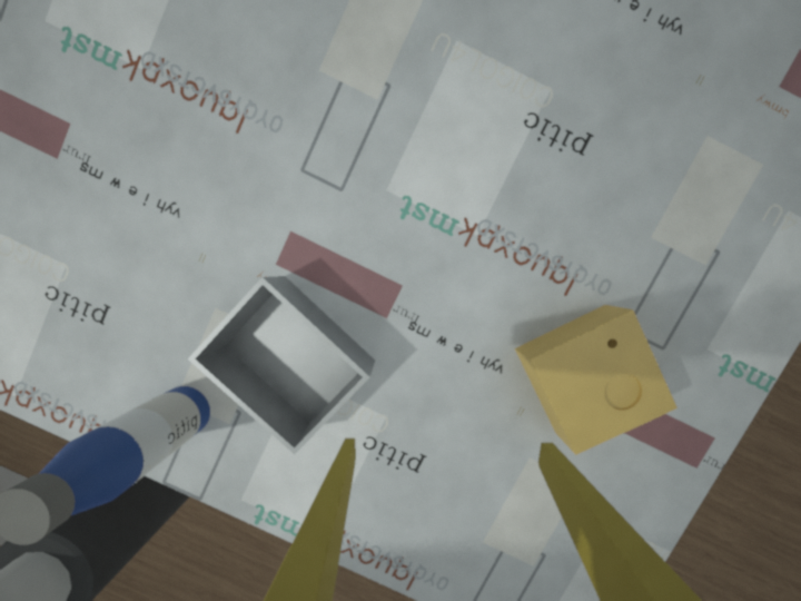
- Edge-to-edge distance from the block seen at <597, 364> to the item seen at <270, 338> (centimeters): 11.9
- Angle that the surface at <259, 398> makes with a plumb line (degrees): 0
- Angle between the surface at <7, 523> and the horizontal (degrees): 0
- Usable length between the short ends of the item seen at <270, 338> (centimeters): 9.8
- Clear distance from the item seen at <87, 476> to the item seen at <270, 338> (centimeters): 4.4
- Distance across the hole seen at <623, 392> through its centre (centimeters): 2.8
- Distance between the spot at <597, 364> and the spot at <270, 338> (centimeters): 26.0
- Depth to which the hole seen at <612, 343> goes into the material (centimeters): 1.0
